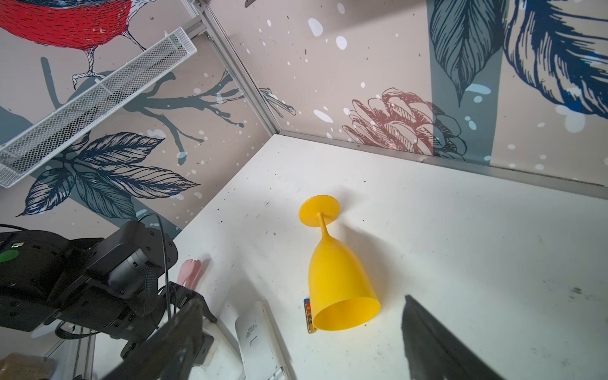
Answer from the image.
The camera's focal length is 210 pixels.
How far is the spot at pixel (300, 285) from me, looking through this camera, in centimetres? 35.6
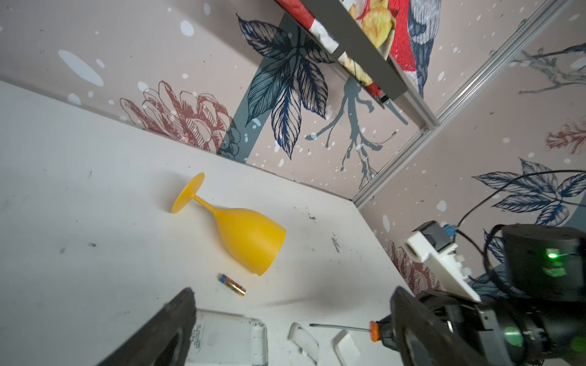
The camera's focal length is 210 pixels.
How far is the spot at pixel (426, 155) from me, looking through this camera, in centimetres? 78.1
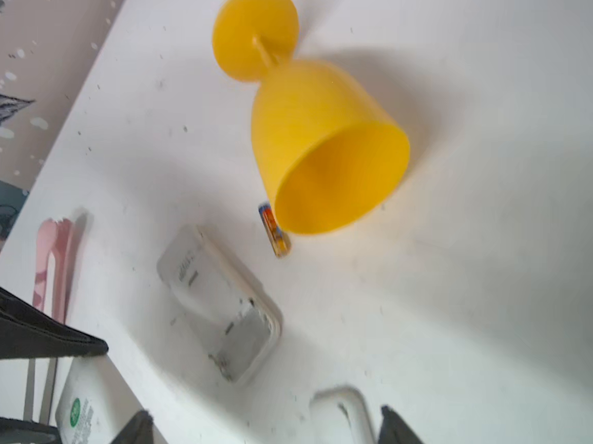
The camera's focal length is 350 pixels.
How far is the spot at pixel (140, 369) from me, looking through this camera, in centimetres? 28.8
